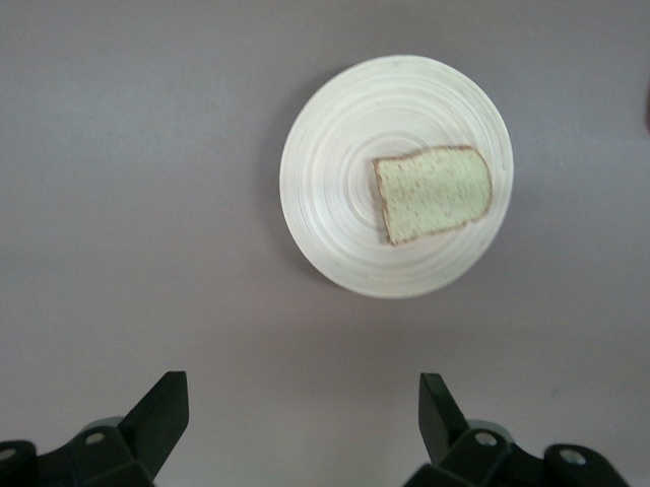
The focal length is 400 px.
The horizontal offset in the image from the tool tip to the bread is 14.7 centimetres right.
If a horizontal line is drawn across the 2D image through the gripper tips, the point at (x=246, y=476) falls below it.
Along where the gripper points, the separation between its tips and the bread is 35.8 centimetres.
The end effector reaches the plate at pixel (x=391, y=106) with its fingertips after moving 8.9 centimetres right, 21.1 centimetres up and 35.0 centimetres forward.
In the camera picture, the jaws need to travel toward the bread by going up.
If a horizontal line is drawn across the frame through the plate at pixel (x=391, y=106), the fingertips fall below it.
